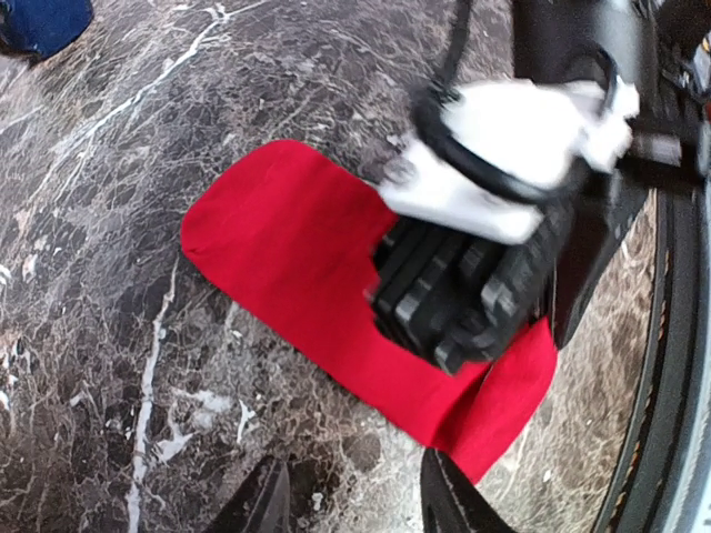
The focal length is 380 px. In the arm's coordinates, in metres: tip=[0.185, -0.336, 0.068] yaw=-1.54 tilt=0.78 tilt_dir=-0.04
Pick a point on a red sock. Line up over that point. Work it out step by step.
Red sock: at (284, 232)
Going straight down, the gripper lands at: (344, 444)
Offset right in the picture: about -0.026 m
Offset up in the picture: about 0.093 m
Picture right, in the arm's axes = (cos(yaw), sin(yaw)) = (cos(-1.54), sin(-1.54)) = (0.031, -1.000)
Picture up, in the arm's axes = (-sin(yaw), cos(yaw)) = (1.000, 0.031)
Move = offset right * picture right + offset up * picture up = -0.026 * (0.031, -1.000) + 0.093 * (1.000, 0.031) = (0.092, 0.029) m
Goal = tip + move = (0.185, -0.336) + (0.092, 0.029) = (0.277, -0.307) m
Length of the move = sqrt(0.092^2 + 0.029^2) = 0.096 m
Lined up already (within 0.02 m)? 0.096 >= 0.02, so no
